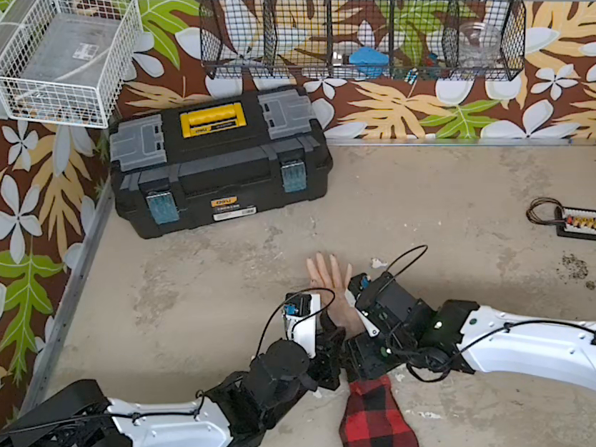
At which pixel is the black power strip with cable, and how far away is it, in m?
(593, 225), 1.070 m
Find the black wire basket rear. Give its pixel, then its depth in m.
(307, 21), 0.995 m
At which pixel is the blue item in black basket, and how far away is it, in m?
(371, 63), 0.958 m
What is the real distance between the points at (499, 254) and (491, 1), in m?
0.482
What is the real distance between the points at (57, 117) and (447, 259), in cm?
73.6
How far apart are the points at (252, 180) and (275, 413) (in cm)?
44.1
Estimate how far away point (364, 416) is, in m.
0.796
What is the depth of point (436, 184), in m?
1.169
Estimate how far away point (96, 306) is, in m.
0.975
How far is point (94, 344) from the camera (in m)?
0.928
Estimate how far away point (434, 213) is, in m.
1.114
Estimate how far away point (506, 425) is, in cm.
84.0
